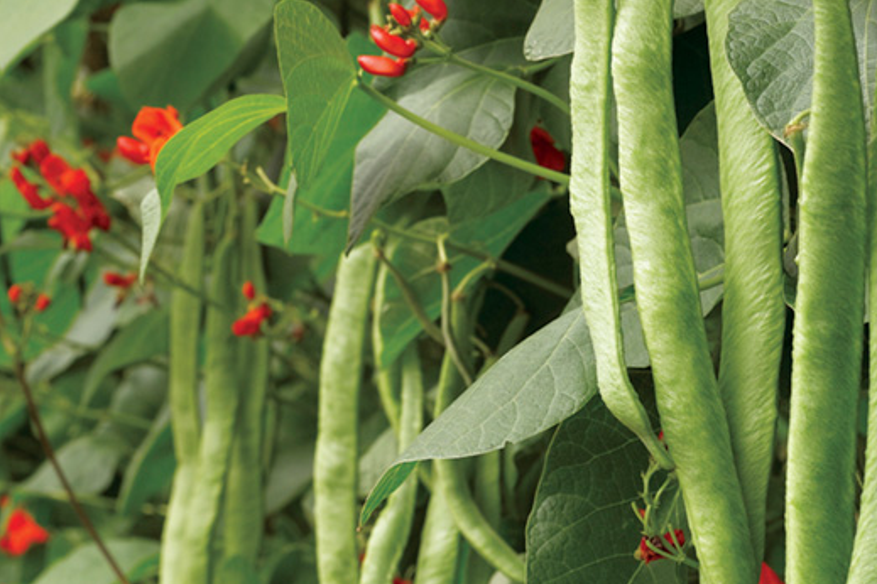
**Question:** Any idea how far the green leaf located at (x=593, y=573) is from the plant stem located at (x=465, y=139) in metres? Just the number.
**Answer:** 0.151

